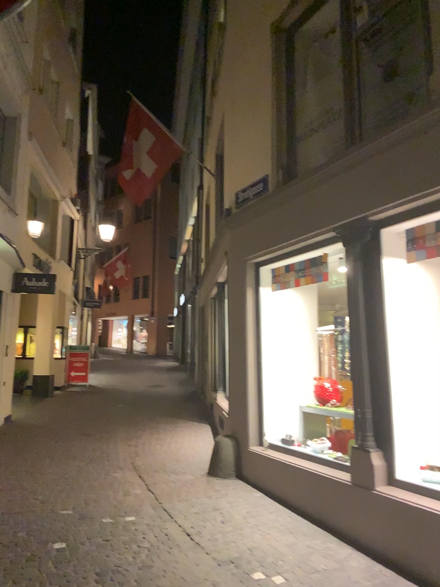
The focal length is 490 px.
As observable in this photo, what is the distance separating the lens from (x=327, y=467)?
15.0 ft

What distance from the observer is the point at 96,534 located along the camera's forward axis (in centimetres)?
401

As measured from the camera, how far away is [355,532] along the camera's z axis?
404 cm

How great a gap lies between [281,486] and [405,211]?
294 centimetres

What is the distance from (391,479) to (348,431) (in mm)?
916

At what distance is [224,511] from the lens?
464 centimetres

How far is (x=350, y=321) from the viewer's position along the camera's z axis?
14.5 ft

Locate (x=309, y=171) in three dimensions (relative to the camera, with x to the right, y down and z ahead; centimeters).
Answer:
(91, -116, 490)

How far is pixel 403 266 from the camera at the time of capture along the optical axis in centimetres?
437

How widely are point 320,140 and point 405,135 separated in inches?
49.5

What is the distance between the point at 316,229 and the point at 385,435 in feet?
6.63

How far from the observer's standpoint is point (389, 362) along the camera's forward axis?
4.28 meters

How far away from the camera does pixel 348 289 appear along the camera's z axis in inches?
177

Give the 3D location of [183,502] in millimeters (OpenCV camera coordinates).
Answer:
(-354, 2130, 4832)

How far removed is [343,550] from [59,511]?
252 centimetres

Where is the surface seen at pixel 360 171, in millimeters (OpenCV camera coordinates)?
(1235, -1010, 4277)

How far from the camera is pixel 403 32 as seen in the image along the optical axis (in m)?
4.04
